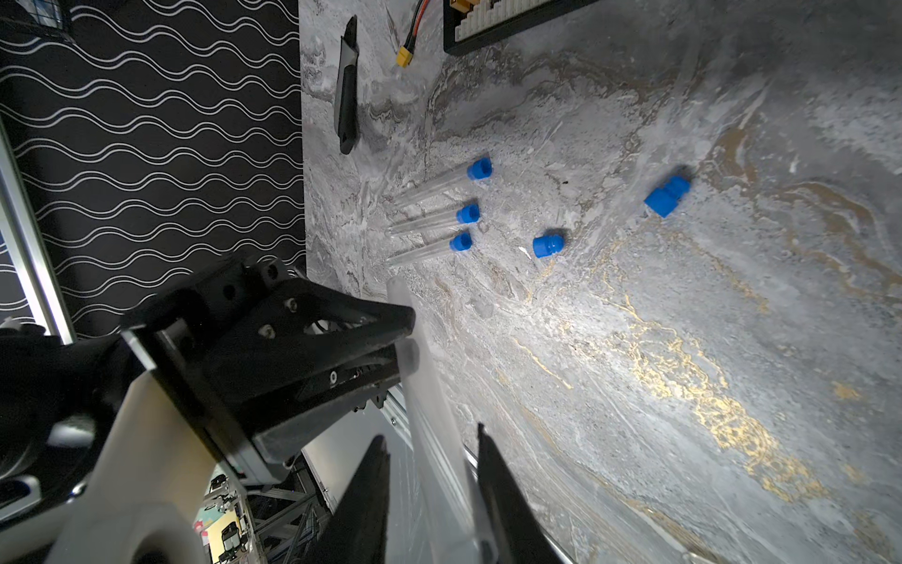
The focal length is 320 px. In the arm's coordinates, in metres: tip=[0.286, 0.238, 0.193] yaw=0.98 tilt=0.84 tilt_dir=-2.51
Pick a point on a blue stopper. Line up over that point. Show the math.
Blue stopper: at (469, 213)
Going straight down, the gripper lands at: (633, 315)
Gap right in the image: about -0.146 m
Gap up in the image: about 0.063 m
Image right, in the arm's axes = (cos(yaw), sin(yaw)) = (cos(0.98), sin(0.98)) = (0.557, 0.830)
Image up, in the arm's axes = (-sin(yaw), cos(yaw)) = (-0.830, 0.557)
Move = gap right * image right + gap up * image up = -0.146 * (0.557, 0.830) + 0.063 * (-0.830, 0.557) = (-0.134, -0.086) m
New position = tip + move = (0.286, 0.238) + (-0.134, -0.086) = (0.152, 0.152) m
Length of the move = sqrt((-0.134)^2 + (-0.086)^2) = 0.159 m
Lined up before the move (within 0.02 m)? 0.159 >= 0.02, so no
